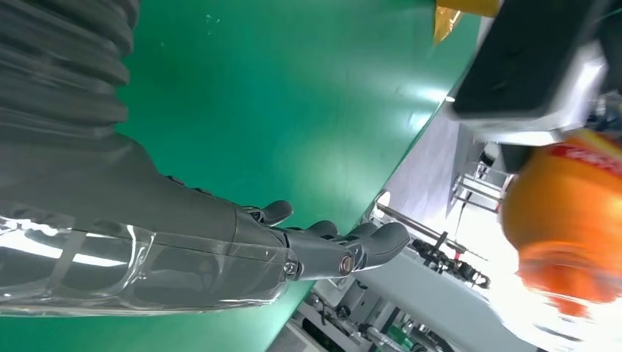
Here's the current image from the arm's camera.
Depth to pixel 465,59, please. No need to be exact.
Its depth is about 37 in.

how far away is pixel 229,190 from the camera in this shot
No need to be exact.
Looks like 17 in.

How far is pixel 229,190 located from pixel 465,59? No need to be exact.
I'd say 34 in.

